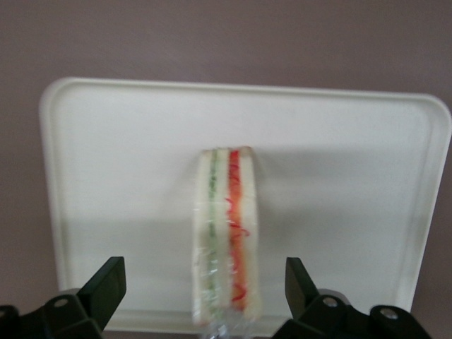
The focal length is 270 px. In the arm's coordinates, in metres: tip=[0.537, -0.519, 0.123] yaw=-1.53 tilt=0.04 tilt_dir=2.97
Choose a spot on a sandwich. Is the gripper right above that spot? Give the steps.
Sandwich: pixel (226, 233)
Going straight down, the gripper lands at: (211, 236)
Gap right in the picture ~ 0.011 m
Gap up in the picture ~ 0.003 m
Picture right, in the arm's axes = (cos(yaw), sin(yaw)) = (cos(-1.53), sin(-1.53)) = (0.041, -0.999)
Picture up, in the arm's axes = (-sin(yaw), cos(yaw)) = (0.999, 0.041)
Move = gap right * picture right + gap up * picture up = 0.011 * (0.041, -0.999) + 0.003 * (0.999, 0.041) = (0.003, -0.011) m
New position = tip + move = (0.537, -0.519) + (0.003, -0.011) = (0.540, -0.530) m
Length of the move = sqrt(0.003**2 + (-0.011)**2) = 0.011 m
Lined up (within 0.02 m)? 0.011 < 0.02, so yes
